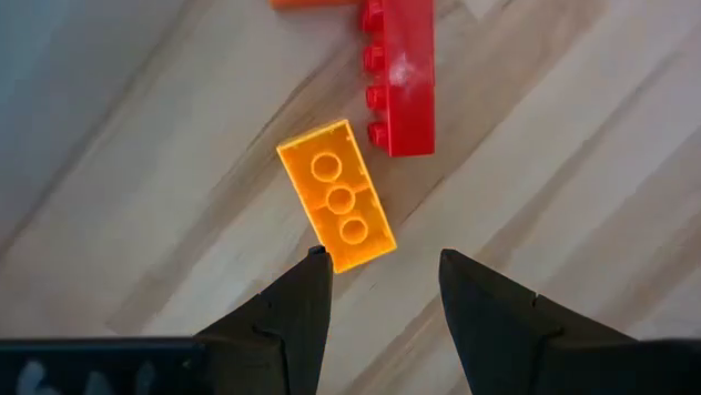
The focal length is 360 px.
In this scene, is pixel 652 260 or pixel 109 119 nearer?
pixel 109 119

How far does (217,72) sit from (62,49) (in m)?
0.060

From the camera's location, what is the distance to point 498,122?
17.7cm

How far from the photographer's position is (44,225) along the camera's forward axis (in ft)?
0.542

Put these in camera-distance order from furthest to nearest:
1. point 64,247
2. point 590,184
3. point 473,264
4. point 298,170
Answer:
point 590,184 → point 64,247 → point 298,170 → point 473,264

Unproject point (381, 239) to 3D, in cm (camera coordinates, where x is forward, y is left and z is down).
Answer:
(16.2, -1.4, 1.9)

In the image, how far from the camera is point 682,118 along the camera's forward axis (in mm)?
188

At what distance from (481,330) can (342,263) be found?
92mm

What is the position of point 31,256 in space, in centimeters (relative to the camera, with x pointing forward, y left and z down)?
(16.9, 15.0, 2.8)

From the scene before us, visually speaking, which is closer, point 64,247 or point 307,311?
point 307,311

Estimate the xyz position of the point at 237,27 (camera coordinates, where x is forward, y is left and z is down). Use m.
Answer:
(0.151, 0.047, -0.071)

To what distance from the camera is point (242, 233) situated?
178 mm

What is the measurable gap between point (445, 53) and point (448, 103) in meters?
0.022

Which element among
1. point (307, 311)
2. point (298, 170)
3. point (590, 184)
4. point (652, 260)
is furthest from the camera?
point (652, 260)

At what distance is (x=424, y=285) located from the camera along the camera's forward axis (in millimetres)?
199

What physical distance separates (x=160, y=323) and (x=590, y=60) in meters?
0.255

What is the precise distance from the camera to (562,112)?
0.179 metres

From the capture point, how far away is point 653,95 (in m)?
0.182

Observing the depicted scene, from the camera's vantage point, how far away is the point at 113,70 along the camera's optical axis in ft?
0.492

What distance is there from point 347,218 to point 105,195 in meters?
0.112

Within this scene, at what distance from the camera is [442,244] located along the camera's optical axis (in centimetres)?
19.3

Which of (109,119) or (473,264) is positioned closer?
(473,264)

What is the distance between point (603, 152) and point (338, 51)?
14.9cm
